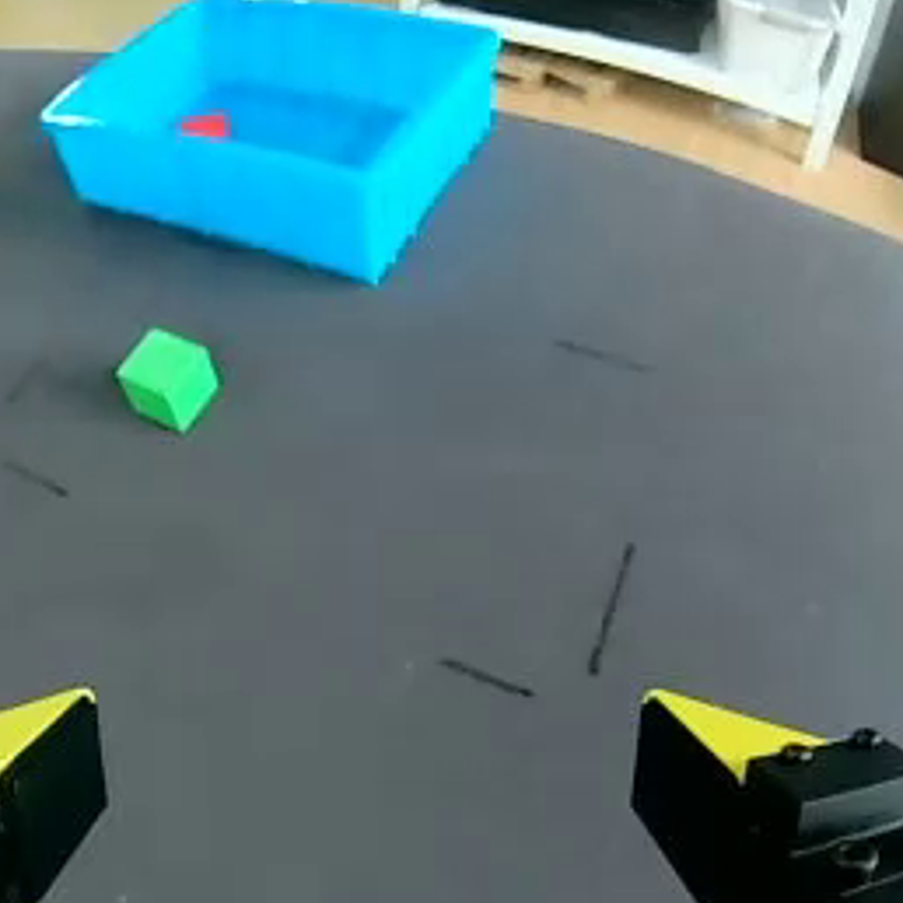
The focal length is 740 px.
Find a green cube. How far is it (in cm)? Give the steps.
Position in the image: (162, 376)
Edge pixels: (142, 419), (195, 340)
Apparent size = √((195 − 142)² + (419 − 340)²) = 95 px
True size ≈ 4.3 cm
Distance = focal length × true size / apparent size = 740 × 4.3 / 95 = 33.5 cm
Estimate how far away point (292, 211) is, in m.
0.352
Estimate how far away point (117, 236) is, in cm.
41.2
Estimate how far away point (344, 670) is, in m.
0.270
